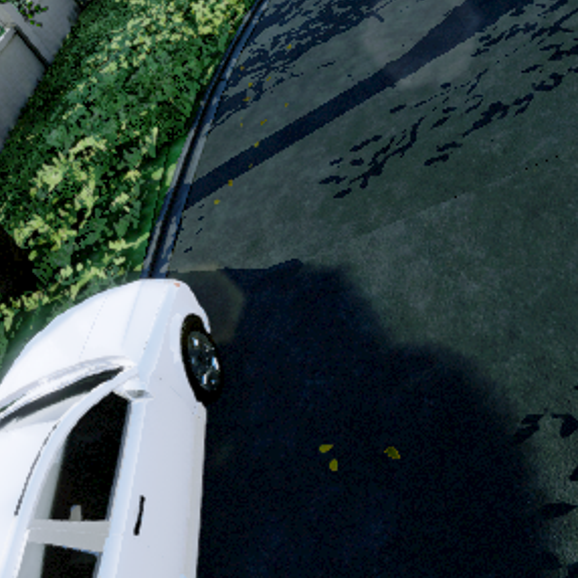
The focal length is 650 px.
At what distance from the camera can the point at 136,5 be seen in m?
14.8

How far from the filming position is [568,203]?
16.0ft

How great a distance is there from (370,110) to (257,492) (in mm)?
4254

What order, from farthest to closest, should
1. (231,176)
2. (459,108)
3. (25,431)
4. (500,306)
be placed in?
(231,176) → (459,108) → (500,306) → (25,431)

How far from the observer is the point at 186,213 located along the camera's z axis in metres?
7.55

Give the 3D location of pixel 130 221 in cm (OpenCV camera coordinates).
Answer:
(-190, -86, 776)

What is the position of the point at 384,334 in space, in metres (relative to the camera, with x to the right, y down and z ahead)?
(0.73, 0.30, 4.98)

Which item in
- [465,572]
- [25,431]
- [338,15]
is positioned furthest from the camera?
[338,15]

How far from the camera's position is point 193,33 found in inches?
444

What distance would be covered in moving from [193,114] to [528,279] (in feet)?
20.2

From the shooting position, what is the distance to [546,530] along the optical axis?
3653mm

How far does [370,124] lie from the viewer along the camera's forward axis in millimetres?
6845

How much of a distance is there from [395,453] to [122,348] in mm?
2042

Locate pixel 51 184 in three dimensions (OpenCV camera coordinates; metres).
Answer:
(-3.49, -1.59, 9.42)

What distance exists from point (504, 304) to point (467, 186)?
1.34m

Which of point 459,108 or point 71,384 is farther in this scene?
point 459,108

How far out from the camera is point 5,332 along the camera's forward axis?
7572 millimetres

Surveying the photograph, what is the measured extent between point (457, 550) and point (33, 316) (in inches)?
210

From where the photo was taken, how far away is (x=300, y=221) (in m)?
6.36

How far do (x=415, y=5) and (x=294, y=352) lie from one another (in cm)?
538

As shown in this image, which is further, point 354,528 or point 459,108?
point 459,108

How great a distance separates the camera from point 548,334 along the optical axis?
14.2 feet

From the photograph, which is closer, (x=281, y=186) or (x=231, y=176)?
(x=281, y=186)
